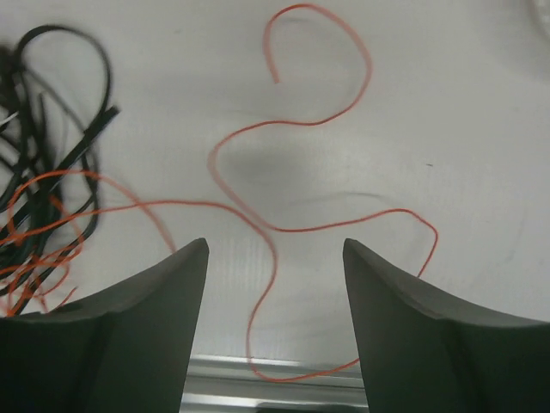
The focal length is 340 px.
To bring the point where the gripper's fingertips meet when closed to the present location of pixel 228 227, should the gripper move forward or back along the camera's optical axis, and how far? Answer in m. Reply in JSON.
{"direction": "forward", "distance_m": 0.123}

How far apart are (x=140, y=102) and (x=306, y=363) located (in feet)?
0.85

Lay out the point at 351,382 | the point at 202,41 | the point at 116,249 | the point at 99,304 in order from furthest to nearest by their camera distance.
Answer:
the point at 351,382 > the point at 116,249 > the point at 202,41 > the point at 99,304

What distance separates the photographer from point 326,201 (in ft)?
0.88

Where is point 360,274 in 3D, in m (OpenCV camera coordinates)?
(0.028, 0.024, 0.119)

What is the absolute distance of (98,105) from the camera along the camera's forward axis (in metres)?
0.25

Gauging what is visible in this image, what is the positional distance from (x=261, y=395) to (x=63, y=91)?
11.88 inches

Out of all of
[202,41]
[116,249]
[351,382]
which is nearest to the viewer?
[202,41]

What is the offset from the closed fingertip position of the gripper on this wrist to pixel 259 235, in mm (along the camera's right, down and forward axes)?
(-16, 6, 124)

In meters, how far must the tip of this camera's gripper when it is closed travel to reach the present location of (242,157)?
0.13

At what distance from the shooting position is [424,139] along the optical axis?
26.2cm

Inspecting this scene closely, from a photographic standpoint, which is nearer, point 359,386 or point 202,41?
point 202,41

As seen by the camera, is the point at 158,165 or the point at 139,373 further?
the point at 158,165

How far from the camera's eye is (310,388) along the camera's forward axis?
301 millimetres

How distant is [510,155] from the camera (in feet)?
0.87

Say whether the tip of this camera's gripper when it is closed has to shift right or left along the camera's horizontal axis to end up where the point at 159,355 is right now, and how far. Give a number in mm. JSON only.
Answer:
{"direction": "left", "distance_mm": 32}

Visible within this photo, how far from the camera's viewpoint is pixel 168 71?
9.83 inches

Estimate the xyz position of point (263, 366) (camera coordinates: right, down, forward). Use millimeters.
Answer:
(-16, 143, 297)

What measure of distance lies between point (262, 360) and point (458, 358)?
26.9 cm

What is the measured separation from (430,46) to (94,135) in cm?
26.2

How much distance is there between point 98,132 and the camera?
9.90 inches

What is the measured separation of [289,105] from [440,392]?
223mm

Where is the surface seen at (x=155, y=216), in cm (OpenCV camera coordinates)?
(-10.2, 0.8, 26.9)

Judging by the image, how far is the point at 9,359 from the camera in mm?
45

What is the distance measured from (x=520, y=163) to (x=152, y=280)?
0.949ft

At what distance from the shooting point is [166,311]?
0.314 ft

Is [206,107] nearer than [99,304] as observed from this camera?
No
